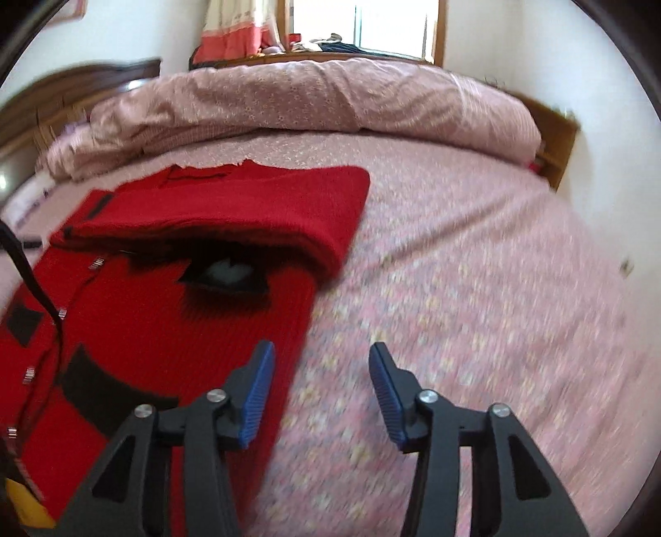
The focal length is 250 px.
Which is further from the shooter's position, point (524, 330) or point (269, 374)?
point (524, 330)

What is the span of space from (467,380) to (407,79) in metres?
0.579

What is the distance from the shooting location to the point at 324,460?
103mm

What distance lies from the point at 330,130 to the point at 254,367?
0.506 metres

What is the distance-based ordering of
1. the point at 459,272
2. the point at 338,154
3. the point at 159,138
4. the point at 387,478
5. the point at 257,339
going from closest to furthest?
the point at 387,478, the point at 257,339, the point at 459,272, the point at 338,154, the point at 159,138

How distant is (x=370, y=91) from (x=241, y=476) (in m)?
0.574

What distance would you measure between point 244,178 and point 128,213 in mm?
153

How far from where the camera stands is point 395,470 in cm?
9.7

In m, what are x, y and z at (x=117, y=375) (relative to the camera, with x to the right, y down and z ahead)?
(-0.129, 0.059, 0.115)

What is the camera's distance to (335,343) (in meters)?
0.147

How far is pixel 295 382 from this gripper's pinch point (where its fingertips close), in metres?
0.024

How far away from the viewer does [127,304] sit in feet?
0.512

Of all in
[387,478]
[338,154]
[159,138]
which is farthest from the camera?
[159,138]

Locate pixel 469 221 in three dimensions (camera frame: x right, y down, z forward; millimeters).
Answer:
(165, -68, 239)

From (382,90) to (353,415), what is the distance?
540mm

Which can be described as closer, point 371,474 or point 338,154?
point 371,474

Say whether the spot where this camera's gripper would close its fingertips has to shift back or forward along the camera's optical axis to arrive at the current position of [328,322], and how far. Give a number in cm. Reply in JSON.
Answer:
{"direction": "forward", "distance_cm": 2.7}

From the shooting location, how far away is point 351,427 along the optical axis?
114 millimetres

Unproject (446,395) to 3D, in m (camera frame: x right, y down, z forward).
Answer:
(0.072, 0.064, 0.120)

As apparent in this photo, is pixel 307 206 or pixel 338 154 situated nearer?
pixel 307 206

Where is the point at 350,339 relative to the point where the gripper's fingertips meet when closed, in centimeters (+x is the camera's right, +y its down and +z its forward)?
(1.7, -0.3, 1.9)

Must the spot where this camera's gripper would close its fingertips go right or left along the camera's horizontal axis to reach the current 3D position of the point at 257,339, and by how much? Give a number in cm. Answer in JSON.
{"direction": "left", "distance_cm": 3.6}

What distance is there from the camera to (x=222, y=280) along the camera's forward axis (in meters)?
0.158

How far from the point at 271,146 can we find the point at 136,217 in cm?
29.2

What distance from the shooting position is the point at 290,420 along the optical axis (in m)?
0.118

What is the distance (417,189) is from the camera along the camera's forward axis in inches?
11.32

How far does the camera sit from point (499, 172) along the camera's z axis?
371mm
